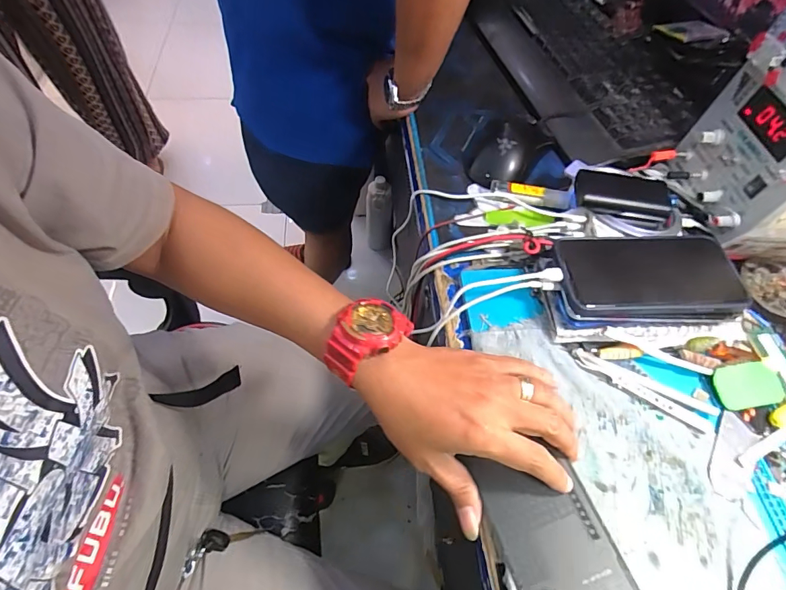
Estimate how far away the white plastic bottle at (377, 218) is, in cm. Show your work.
Edge pixels: (380, 175), (378, 252)
Actual span ≈ 23.4 cm
Apparent span = √((380 - 378)² + (252 - 175)²) = 77 px
Focal length ≈ 420 px
Depth = focal length × actual span / apparent span = 420 × 23.4 / 77 = 127.6 cm
